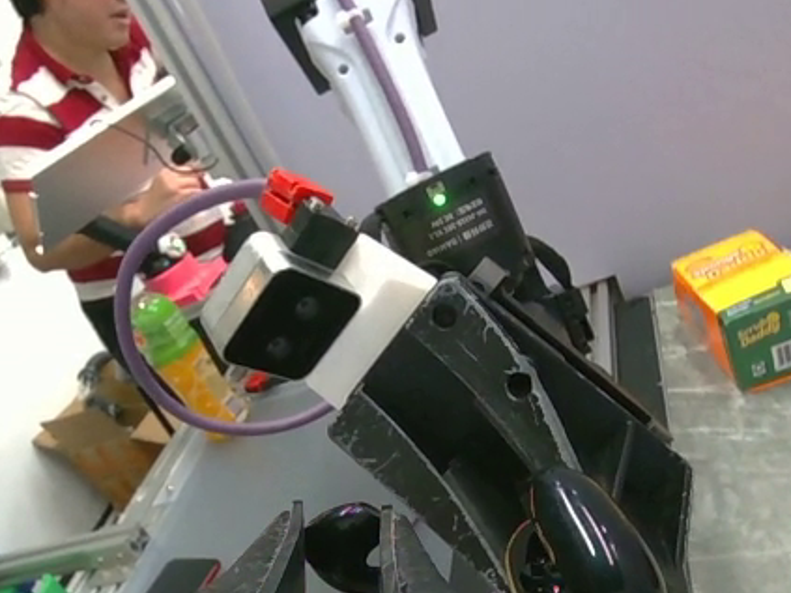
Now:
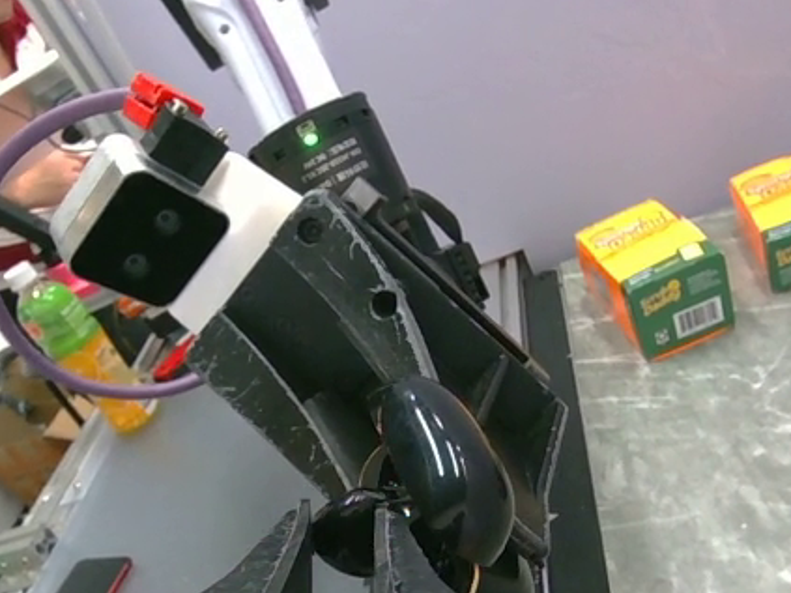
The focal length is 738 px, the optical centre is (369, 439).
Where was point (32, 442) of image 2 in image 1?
[120, 443]
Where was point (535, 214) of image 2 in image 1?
[629, 240]
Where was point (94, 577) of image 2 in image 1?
[184, 575]
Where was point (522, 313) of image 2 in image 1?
[612, 340]
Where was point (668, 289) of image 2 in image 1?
[767, 321]
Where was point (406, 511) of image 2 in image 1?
moved
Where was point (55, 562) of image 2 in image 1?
[147, 559]
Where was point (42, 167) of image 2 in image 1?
[151, 183]
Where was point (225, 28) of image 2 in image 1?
[344, 69]
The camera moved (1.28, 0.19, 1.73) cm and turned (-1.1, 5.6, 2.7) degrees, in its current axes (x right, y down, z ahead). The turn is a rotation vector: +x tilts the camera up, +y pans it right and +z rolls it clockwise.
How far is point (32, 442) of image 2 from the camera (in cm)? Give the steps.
Match in image 1: (120, 443)
Lens distortion: small
Corrected for the turn = (120, 443) rotated by (1.1, -5.6, -2.7) degrees = (37, 443)
Shift in x = 37 - 32 = 5 px, too small to triangulate
Depth ~ 222.9 cm
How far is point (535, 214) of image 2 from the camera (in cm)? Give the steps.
Match in image 1: (629, 240)
Lens distortion: small
Corrected for the turn = (629, 240) rotated by (1.1, -5.6, -2.7) degrees = (542, 220)
Shift in x = 542 - 535 = 7 px, too small to triangulate
Depth ~ 75.1 cm
